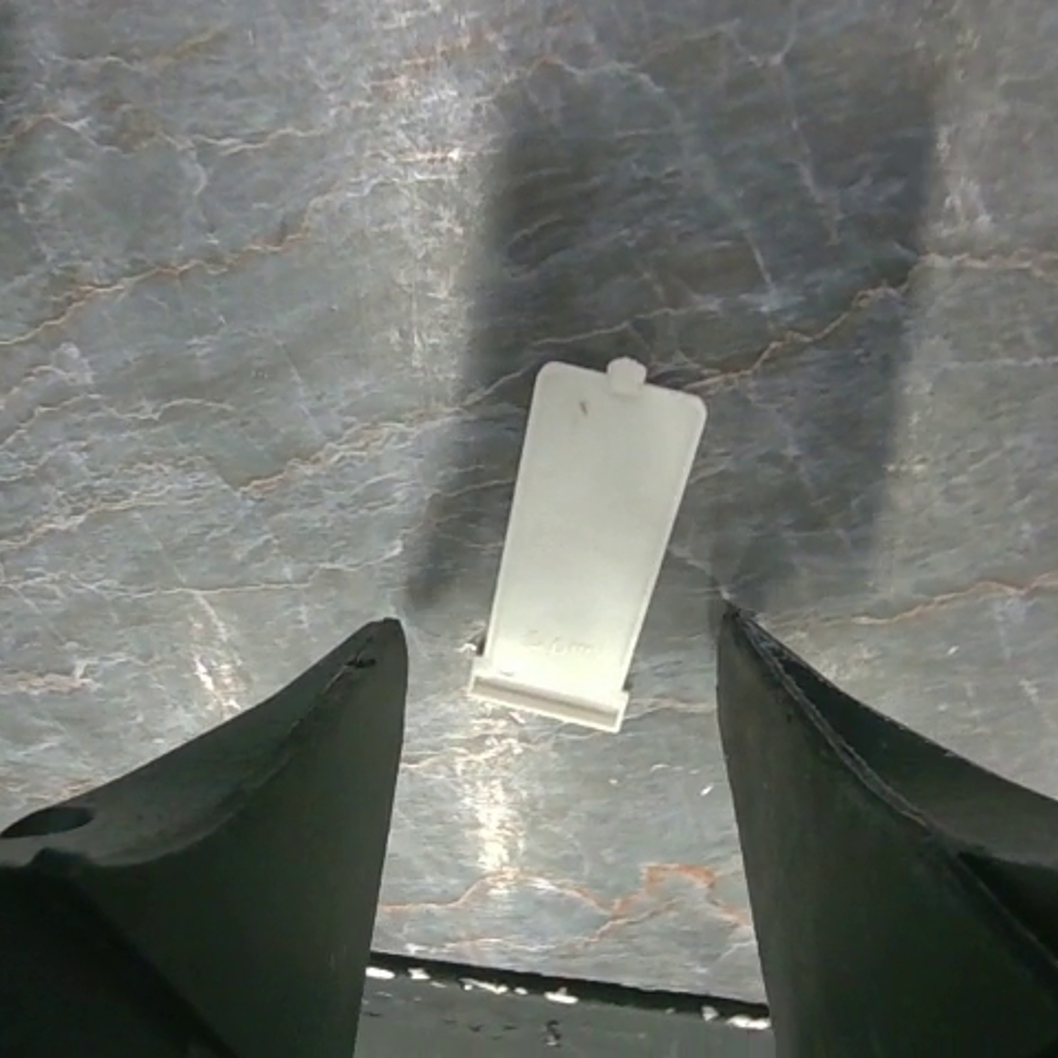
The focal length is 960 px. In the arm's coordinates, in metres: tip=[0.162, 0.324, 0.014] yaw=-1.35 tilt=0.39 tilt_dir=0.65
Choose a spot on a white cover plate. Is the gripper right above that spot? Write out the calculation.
White cover plate: pixel (589, 541)
Spot straight below the gripper: (566, 618)
Error right in the picture ≈ 0.004 m
Error up in the picture ≈ 0.014 m
Picture right, in the arm's axes = (cos(yaw), sin(yaw)) = (cos(-1.35), sin(-1.35)) = (0.219, -0.976)
Picture up, in the arm's axes = (-sin(yaw), cos(yaw)) = (0.976, 0.219)
Move = error right · picture right + error up · picture up = 0.004 · (0.219, -0.976) + 0.014 · (0.976, 0.219) = (0.015, -0.001) m
Target = tip + move = (0.162, 0.324) + (0.015, -0.001) = (0.177, 0.323) m
Distance to move = √(0.015² + (-0.001)²) = 0.015 m
Lined up (within 0.02 m)? 0.015 < 0.02, so yes
